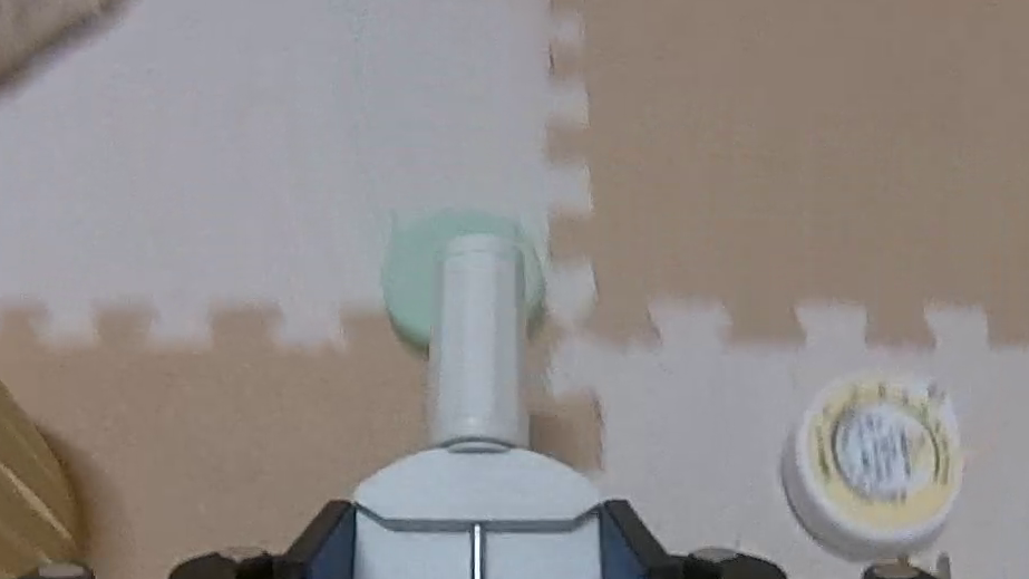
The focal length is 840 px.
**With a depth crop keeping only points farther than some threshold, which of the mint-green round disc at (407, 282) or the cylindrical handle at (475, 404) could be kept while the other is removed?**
the mint-green round disc

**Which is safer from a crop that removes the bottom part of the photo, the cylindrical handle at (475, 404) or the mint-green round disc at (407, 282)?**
the mint-green round disc

